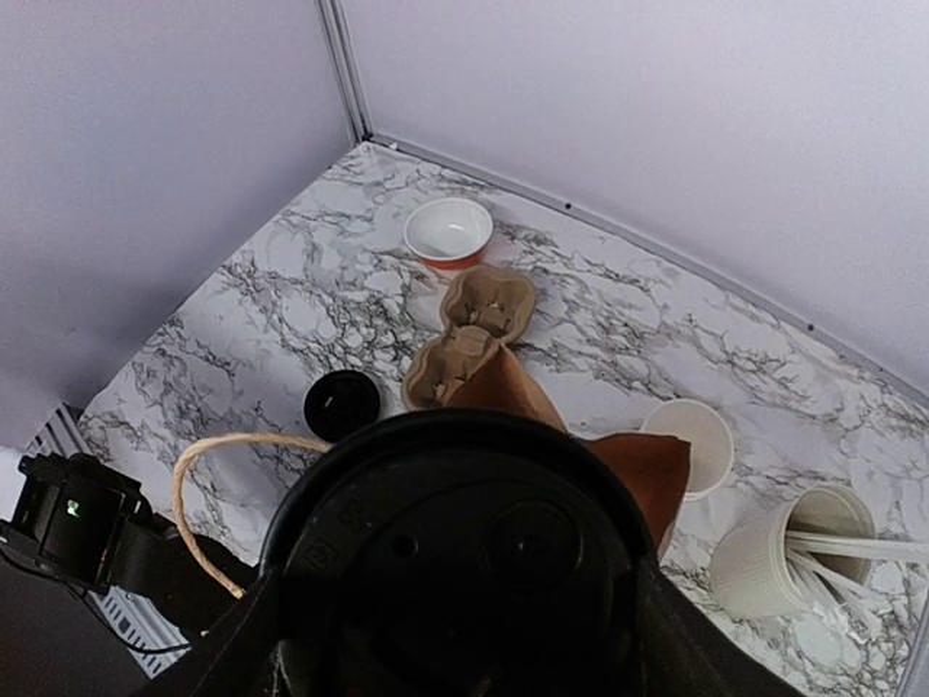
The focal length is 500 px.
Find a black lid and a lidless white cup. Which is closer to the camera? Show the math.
Black lid: pixel (343, 400), depth ≈ 57.6 cm
Lidless white cup: pixel (752, 587), depth ≈ 34.9 cm
Comparison: 34.9 < 57.6
Closer: lidless white cup
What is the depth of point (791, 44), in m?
0.360
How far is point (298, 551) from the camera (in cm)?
8.8
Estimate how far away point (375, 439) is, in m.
0.097
